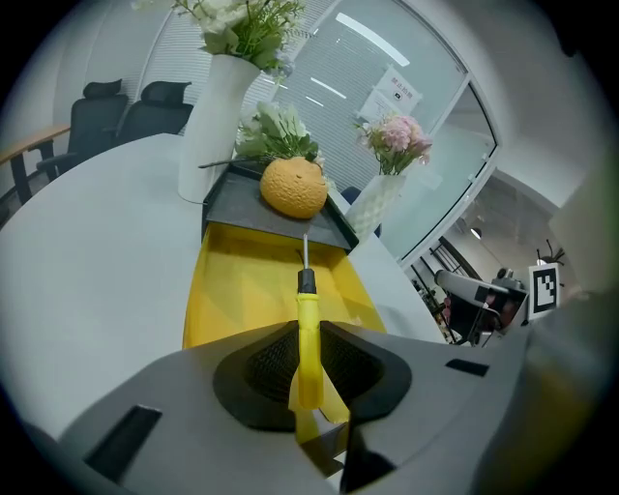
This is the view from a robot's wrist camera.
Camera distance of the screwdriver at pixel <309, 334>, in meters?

The camera is 0.101 m from the screwdriver at pixel <309, 334>.

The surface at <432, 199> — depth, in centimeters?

Approximately 135.0 cm.

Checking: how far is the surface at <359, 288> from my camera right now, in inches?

The camera is 7.5 in from the surface at <359, 288>.

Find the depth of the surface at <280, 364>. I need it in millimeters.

About 75 mm.

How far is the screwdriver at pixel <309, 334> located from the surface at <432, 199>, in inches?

~79.7 in

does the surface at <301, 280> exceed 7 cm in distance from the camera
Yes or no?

Yes

